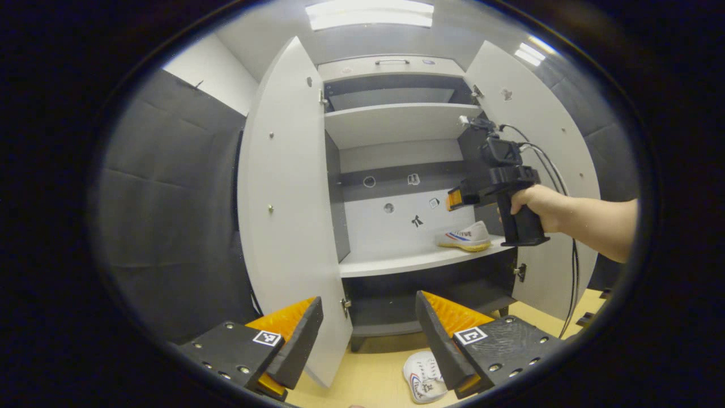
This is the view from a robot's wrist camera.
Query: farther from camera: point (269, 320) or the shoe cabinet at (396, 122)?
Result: the shoe cabinet at (396, 122)
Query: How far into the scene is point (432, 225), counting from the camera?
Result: 22.4 inches
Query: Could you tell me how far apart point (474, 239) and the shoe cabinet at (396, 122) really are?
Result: 17.4 inches
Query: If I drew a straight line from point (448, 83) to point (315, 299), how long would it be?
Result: 30.0 inches
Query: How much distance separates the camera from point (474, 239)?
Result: 14.3 inches
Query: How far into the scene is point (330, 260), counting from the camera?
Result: 14.3 inches
